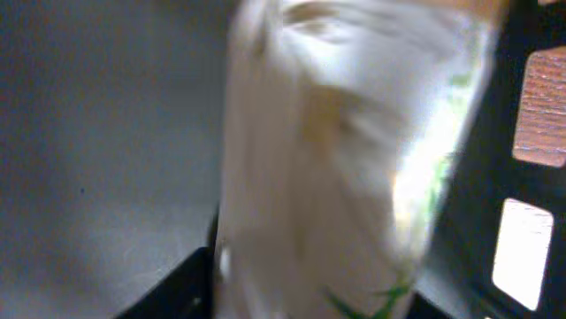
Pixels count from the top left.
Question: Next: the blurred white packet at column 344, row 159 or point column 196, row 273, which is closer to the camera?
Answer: point column 196, row 273

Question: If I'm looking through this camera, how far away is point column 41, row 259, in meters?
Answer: 0.11 meters

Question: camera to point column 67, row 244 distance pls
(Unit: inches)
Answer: 4 inches

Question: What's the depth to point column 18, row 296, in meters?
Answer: 0.11 meters

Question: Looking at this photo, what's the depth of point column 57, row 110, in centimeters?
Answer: 10 centimeters

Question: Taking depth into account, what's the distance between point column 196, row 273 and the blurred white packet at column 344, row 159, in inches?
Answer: 3 inches

